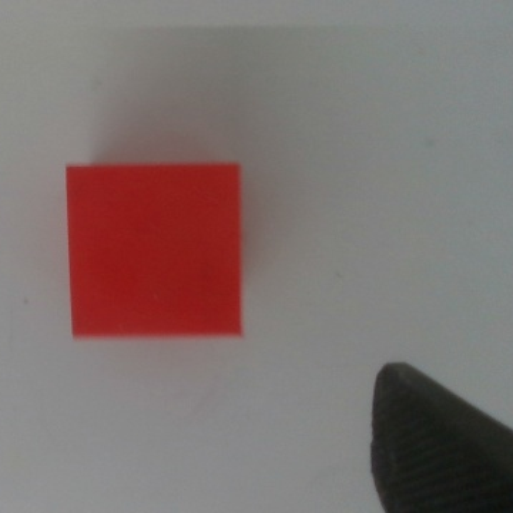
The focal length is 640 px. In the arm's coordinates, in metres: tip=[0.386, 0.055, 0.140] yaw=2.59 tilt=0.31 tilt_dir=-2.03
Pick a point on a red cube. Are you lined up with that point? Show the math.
Red cube: pixel (156, 250)
Where the gripper would land: (187, 346)
Offset right in the picture ≈ -0.007 m
Offset up in the picture ≈ 0.027 m
Picture right, in the arm's axes = (cos(yaw), sin(yaw)) = (cos(2.59), sin(2.59)) = (-0.852, 0.524)
Picture up, in the arm's axes = (-sin(yaw), cos(yaw)) = (-0.524, -0.852)
Move = offset right × picture right + offset up × picture up = -0.007 × (-0.852, 0.524) + 0.027 × (-0.524, -0.852) = (-0.008, -0.027) m
Goal = tip + move = (0.386, 0.055) + (-0.008, -0.027) = (0.378, 0.028) m
Distance to move = √((-0.008)² + (-0.027)²) = 0.028 m
Lined up (within 0.02 m)? 0.028 ≥ 0.02, so no
